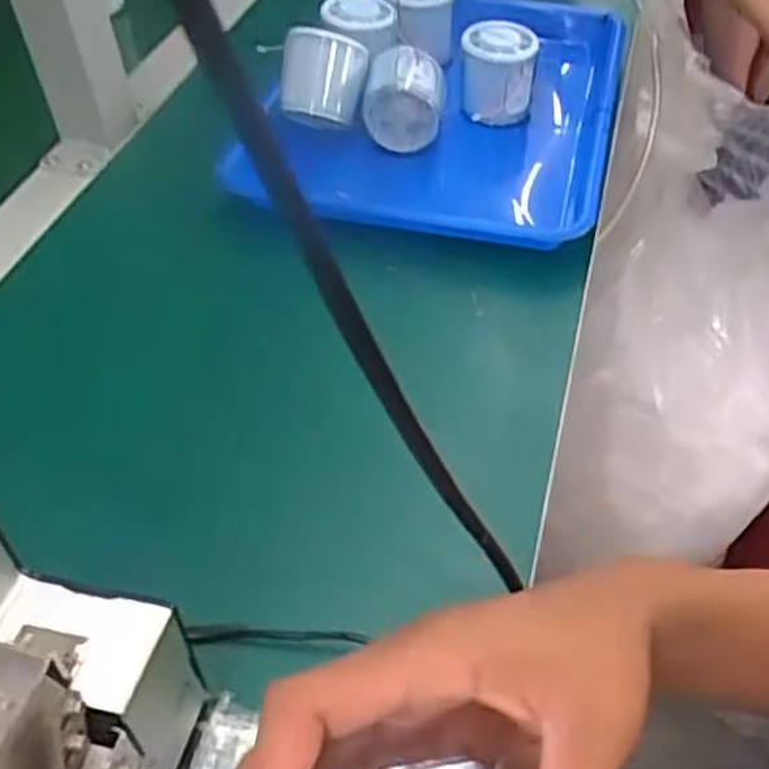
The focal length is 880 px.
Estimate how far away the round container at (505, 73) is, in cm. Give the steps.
Edge pixels: (499, 19), (499, 127)
Physical size ≈ 8.2 cm
Size in pixels = 127 - 19 = 108 px
Depth = focal length · physical size / size in pixels = 880 · 8.2 / 108 = 66.8 cm
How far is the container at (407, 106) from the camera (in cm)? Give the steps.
Edge pixels: (402, 44), (402, 154)
Physical size ≈ 8.0 cm
Size in pixels = 154 - 44 = 110 px
Depth = focal length · physical size / size in pixels = 880 · 8.0 / 110 = 64.0 cm
